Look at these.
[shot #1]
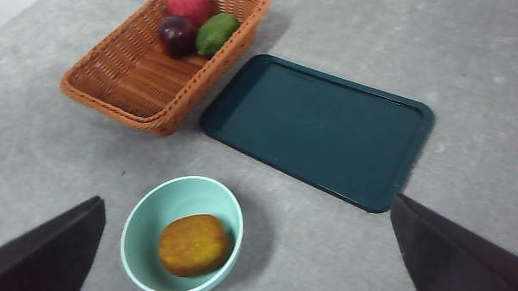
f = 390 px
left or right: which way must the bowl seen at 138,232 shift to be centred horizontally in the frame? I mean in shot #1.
Right.
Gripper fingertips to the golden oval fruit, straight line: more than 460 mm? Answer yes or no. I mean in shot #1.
No.
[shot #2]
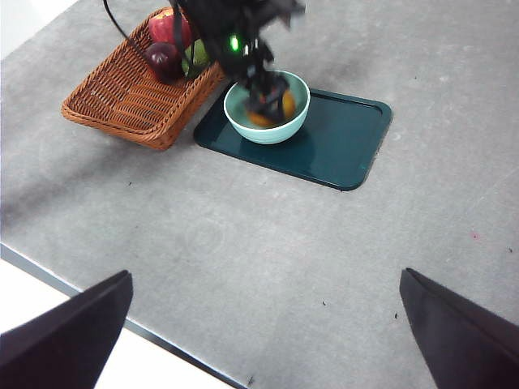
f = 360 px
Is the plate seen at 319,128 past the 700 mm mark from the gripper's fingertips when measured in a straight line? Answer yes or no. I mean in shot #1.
No.
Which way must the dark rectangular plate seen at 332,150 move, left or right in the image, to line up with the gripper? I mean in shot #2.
Left.
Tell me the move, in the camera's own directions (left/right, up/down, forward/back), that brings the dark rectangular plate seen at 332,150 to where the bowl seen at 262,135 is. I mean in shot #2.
Left by 98 mm / up by 15 mm / back by 32 mm.
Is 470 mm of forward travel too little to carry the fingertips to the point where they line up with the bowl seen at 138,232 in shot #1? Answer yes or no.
No.
